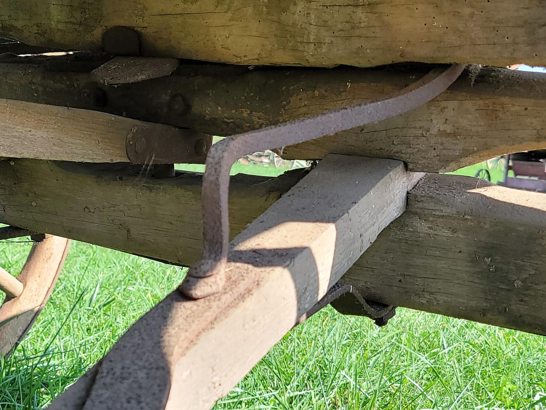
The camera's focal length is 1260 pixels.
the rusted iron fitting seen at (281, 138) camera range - 1.14 m
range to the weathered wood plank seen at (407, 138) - 1.36 m
